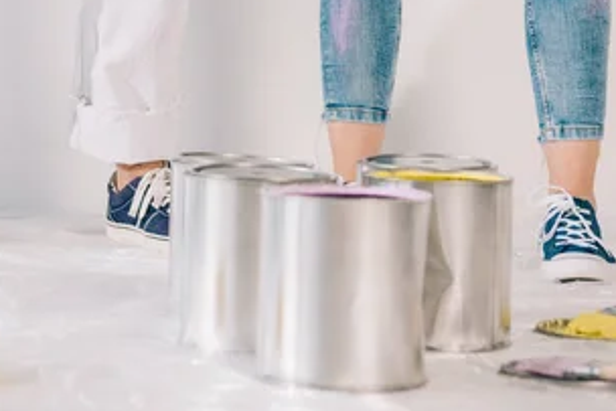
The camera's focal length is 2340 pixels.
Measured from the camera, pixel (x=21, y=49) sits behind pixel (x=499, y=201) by 1.5 m.
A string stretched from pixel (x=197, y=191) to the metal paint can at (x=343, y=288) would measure 0.3 m.
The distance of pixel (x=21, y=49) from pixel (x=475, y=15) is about 0.8 m.
